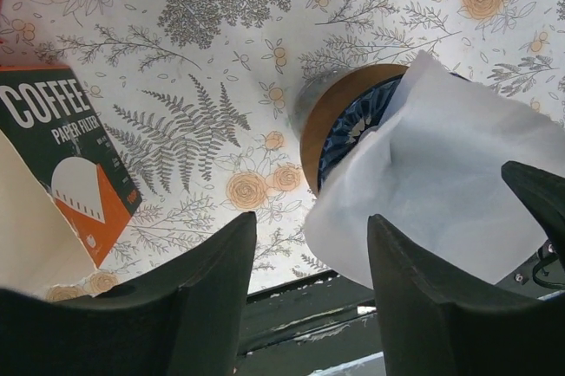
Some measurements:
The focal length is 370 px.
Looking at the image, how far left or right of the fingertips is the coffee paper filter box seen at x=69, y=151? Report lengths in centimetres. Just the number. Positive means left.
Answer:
+17.2
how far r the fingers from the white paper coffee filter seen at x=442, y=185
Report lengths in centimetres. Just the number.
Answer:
6.4
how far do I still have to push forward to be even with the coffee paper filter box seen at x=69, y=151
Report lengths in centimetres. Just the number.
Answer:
9.6
